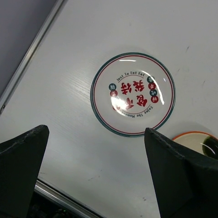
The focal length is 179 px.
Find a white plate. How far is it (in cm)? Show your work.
Location: (132, 94)
Endpoints: (109, 130), (156, 60)
Size in the image = sqrt((156 - 109)^2 + (130 - 60)^2) = 84 px
Real size: about 18.1 cm
Depth = focal length * real size / size in the image = 179 * 18.1 / 84 = 38.6 cm
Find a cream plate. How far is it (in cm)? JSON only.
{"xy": [204, 145], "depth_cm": 39.0}
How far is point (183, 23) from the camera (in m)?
0.40
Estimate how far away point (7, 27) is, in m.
0.36
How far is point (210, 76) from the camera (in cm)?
39.9
